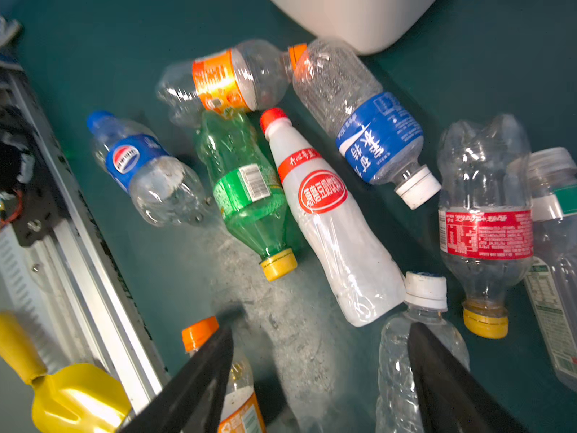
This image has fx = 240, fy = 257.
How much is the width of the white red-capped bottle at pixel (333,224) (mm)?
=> 50 millimetres
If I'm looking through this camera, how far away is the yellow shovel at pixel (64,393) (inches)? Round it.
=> 10 inches
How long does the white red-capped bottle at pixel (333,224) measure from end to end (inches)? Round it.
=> 8 inches
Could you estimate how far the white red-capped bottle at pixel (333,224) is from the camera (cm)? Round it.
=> 19 centimetres
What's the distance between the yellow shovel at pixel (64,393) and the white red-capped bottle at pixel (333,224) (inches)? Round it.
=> 13 inches
